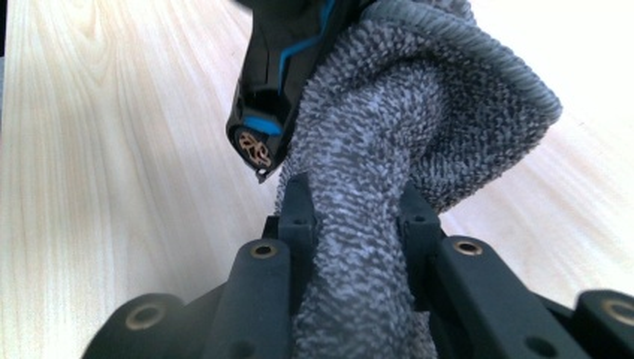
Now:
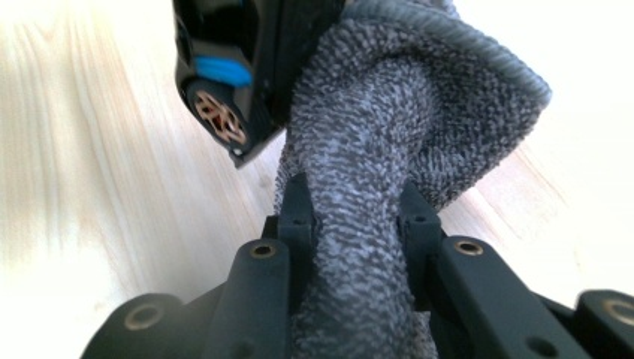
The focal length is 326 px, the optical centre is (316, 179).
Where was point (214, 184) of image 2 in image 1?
[238, 205]
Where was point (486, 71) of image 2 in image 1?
moved
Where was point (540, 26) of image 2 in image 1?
hidden
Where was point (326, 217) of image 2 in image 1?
moved
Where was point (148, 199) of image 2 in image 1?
[184, 216]
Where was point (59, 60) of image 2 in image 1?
[108, 102]
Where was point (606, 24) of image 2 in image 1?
[559, 76]
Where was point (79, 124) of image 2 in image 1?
[126, 155]
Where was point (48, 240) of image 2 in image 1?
[103, 248]
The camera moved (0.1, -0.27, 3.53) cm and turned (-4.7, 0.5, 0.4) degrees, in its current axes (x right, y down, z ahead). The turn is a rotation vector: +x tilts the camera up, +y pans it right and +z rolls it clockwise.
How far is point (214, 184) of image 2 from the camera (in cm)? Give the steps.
In image 1: (238, 205)
Lens distortion: small
Corrected for the turn = (238, 205) rotated by (4.7, -0.5, -0.4) degrees = (235, 179)
Shift in x = 235 − 214 = 21 px
Pixels from centre = 235 − 316 = -81 px
Depth = (focal length × move right − pixels from centre × move ahead) / shift = (326 × 0.1 − (-81) × 3.53) / 21 = (32.6 − (-285.93)) / 21 = 318.53 / 21 = 15.2 cm
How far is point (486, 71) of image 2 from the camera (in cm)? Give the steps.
In image 1: it moved, so can't triangulate
Depth by eye ≈ 8.4 cm
